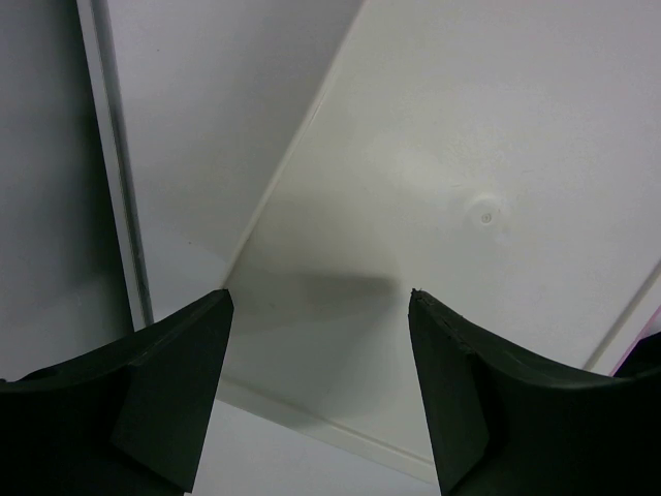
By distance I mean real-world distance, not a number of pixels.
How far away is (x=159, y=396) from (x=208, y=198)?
0.730 feet

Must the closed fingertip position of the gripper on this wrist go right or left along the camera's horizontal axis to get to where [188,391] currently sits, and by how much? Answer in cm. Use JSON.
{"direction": "left", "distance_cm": 3.3}

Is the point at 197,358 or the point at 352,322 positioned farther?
the point at 352,322

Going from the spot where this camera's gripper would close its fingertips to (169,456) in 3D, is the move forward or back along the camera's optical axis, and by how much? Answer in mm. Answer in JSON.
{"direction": "back", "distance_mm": 51}

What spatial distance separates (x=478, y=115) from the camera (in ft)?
0.487

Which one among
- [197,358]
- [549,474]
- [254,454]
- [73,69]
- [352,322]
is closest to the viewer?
[549,474]

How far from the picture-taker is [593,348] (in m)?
0.172

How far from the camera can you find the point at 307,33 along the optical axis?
274 mm

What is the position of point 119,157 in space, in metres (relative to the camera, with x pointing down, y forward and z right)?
(-0.065, 0.289, -0.155)

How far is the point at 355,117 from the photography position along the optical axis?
14.5cm

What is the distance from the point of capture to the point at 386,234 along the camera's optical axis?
155mm

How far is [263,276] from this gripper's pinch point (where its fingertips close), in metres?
0.022

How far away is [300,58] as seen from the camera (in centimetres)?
27.8

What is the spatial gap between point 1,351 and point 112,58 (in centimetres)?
20.4

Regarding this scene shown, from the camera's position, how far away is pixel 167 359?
96 millimetres

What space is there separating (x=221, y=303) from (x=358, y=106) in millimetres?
85

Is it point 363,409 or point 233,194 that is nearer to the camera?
point 363,409

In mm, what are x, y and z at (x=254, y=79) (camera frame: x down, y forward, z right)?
(-117, 279, -55)

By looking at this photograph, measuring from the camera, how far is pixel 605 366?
6.86 inches

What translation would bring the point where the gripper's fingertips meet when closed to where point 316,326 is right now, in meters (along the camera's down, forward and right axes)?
(0.012, 0.011, 0.000)

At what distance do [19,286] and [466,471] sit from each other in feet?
0.994

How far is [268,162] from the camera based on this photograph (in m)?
0.292

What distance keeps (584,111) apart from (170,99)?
9.74 inches

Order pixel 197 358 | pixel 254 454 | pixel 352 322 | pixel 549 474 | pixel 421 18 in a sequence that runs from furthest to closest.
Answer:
1. pixel 254 454
2. pixel 352 322
3. pixel 421 18
4. pixel 197 358
5. pixel 549 474

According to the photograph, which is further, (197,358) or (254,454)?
(254,454)

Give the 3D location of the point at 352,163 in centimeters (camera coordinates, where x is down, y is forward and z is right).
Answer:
(-3.1, 14.9, 0.7)

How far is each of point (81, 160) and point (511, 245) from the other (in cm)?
29.4
